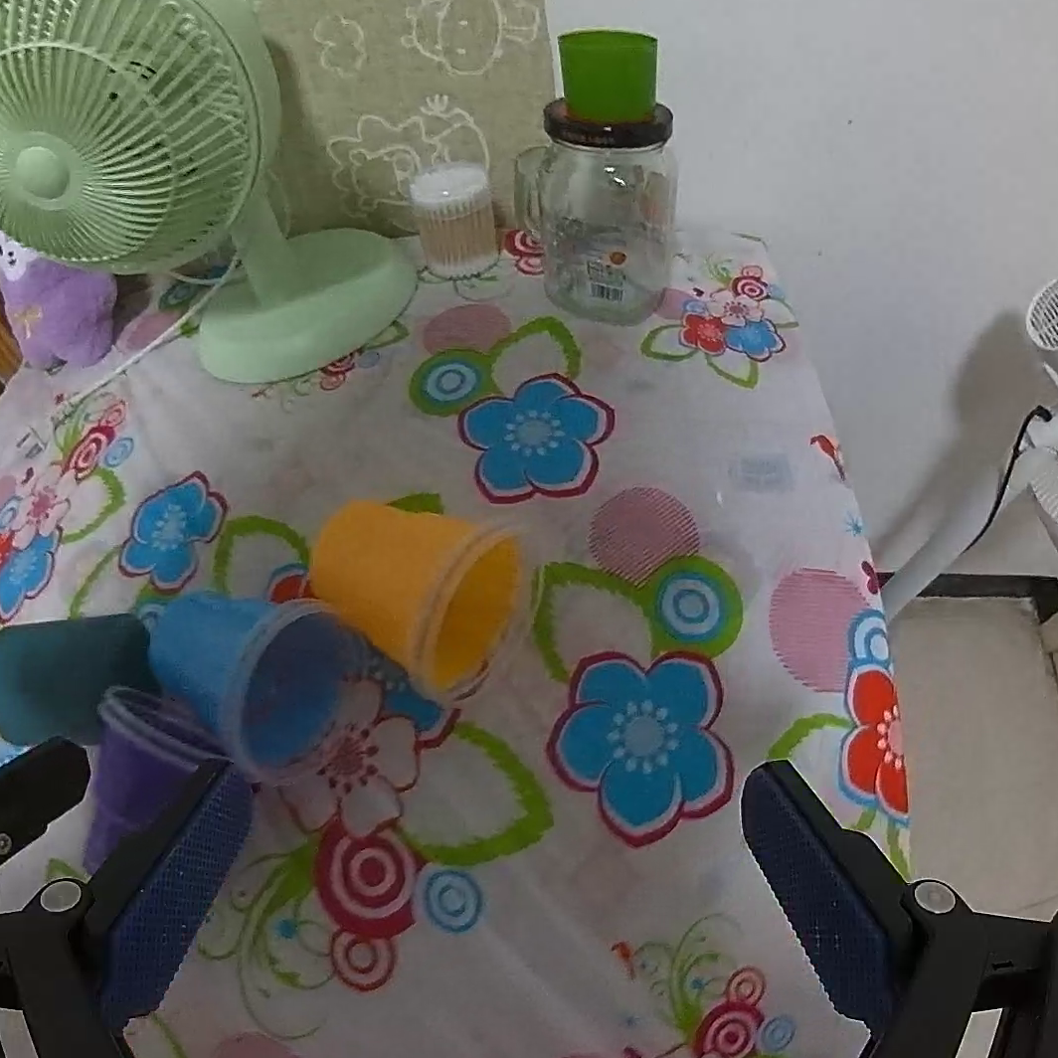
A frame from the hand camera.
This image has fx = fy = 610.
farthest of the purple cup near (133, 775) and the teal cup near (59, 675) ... the teal cup
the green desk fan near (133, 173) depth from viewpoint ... 196 mm
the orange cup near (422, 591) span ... 92 mm
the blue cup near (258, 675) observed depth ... 226 mm
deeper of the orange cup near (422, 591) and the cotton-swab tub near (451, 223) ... the cotton-swab tub
